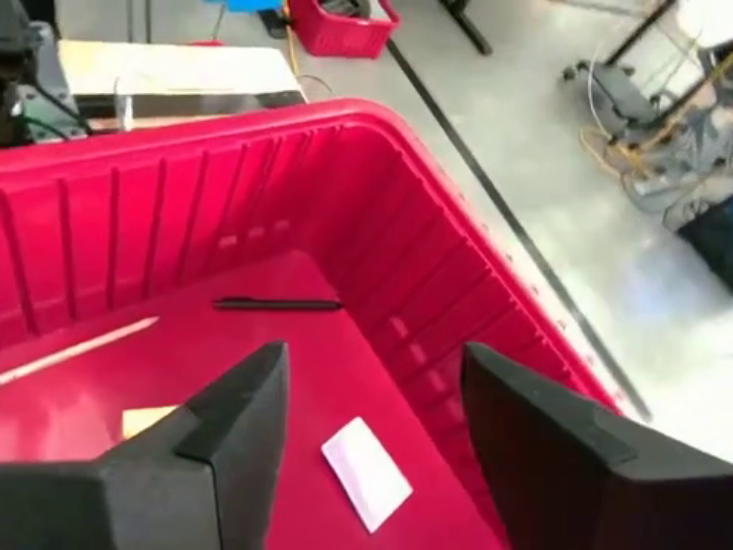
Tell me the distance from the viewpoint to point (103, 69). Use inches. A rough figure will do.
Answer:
About 23 in.
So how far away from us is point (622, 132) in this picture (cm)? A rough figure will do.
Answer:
About 302 cm.
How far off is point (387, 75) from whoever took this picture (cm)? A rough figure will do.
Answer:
About 236 cm.
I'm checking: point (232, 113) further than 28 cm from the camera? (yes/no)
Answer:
Yes.
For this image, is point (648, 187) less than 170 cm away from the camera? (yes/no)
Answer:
No.
